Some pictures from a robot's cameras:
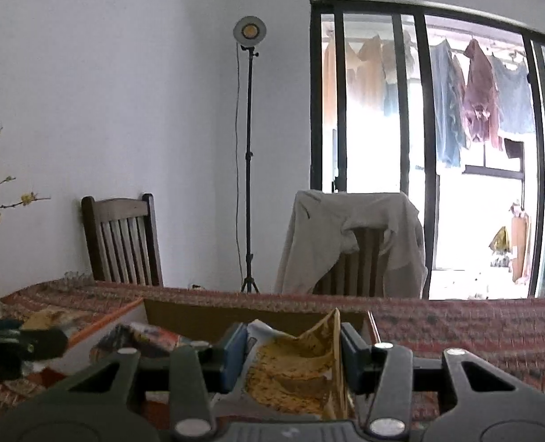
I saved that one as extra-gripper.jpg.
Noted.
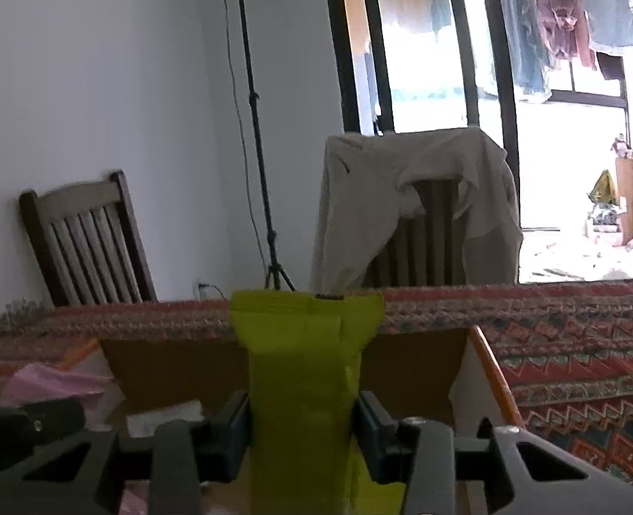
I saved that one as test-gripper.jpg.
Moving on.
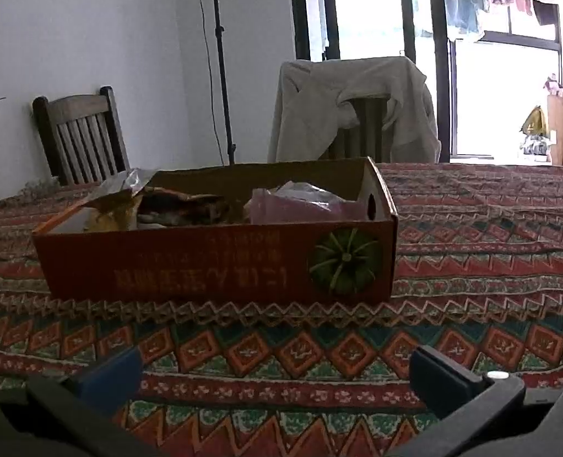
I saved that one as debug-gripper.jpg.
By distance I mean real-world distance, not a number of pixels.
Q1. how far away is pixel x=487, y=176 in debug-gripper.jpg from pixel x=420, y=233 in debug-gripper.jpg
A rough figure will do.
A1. 1 foot

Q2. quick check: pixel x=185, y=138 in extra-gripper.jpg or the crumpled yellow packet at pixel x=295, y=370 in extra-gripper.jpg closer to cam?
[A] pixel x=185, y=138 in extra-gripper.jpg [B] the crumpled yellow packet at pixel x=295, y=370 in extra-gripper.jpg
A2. B

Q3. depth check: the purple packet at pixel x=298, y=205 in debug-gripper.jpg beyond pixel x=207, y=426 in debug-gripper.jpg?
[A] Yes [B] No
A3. A

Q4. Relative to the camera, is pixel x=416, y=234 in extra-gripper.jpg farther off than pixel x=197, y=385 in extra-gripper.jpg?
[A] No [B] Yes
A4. B

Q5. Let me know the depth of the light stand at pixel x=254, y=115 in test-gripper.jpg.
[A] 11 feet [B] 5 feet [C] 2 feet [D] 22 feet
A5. B

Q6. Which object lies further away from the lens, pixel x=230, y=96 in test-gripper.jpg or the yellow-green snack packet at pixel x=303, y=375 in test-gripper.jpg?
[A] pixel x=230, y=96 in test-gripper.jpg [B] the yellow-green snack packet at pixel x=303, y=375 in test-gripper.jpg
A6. A

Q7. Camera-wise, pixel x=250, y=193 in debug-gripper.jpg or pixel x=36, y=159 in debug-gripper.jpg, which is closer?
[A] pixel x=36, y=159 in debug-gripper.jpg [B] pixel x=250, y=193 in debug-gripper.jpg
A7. B

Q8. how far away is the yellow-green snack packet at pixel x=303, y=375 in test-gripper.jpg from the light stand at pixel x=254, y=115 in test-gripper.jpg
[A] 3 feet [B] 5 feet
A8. B

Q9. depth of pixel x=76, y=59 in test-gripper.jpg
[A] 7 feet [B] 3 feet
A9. B

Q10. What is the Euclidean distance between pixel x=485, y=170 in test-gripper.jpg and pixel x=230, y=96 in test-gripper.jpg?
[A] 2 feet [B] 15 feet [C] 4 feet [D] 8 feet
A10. C

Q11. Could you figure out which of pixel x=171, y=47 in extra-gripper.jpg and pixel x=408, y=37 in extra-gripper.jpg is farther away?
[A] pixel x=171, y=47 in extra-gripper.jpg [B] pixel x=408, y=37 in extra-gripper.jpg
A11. B

